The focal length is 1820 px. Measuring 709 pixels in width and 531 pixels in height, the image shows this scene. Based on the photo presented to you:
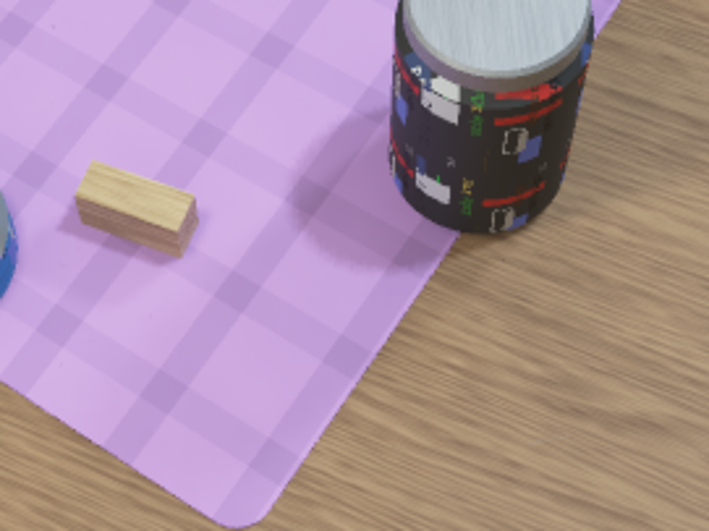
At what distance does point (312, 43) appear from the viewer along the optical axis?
0.87 meters

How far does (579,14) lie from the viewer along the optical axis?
2.358 ft

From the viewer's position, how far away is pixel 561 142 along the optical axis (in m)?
0.78

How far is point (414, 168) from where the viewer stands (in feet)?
2.60

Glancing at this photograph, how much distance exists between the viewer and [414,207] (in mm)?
824

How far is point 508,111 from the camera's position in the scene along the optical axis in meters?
0.72
